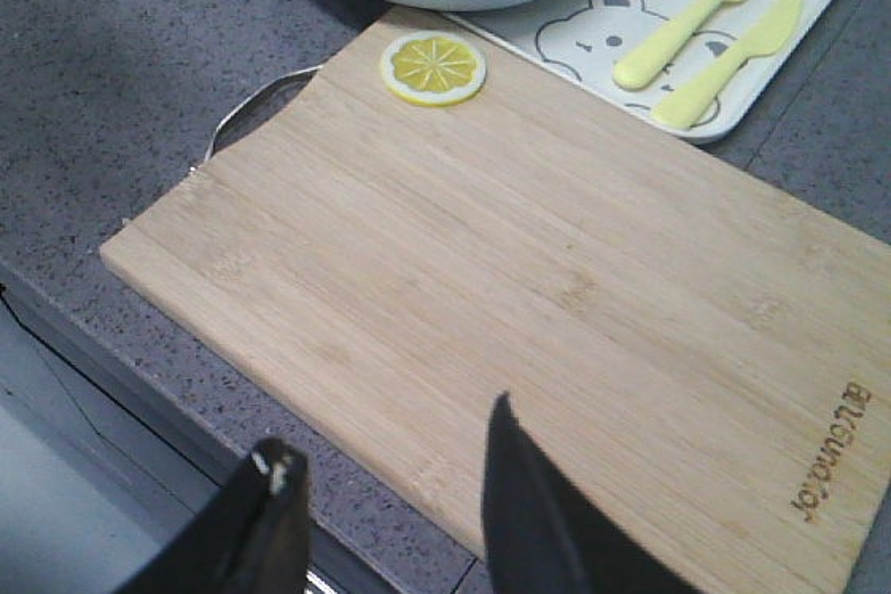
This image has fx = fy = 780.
(1) Before I do anything, I need to know how wide the lemon is. Answer in centimeters. Number only.
Solution: 5.9
(2) the depth at the lemon? Answer in centimeters. Number only.
Solution: 43.3
(3) Depth to the wooden cutting board, please. Answer in centimeters. Number only.
Solution: 36.4
(4) Quick check: how far is the lemon seen at [430, 67] from the wooden cutting board seen at [398, 263]? Answer in centimeters. Number only.
Solution: 13.0
